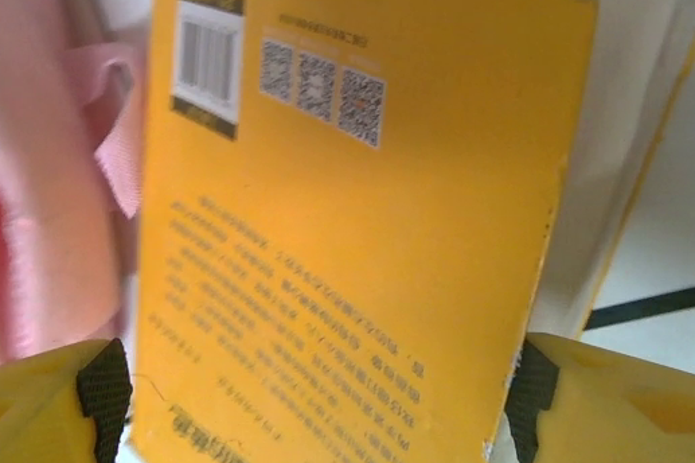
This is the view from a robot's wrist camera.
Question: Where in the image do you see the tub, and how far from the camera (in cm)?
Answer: I don't see the tub anywhere in the frame.

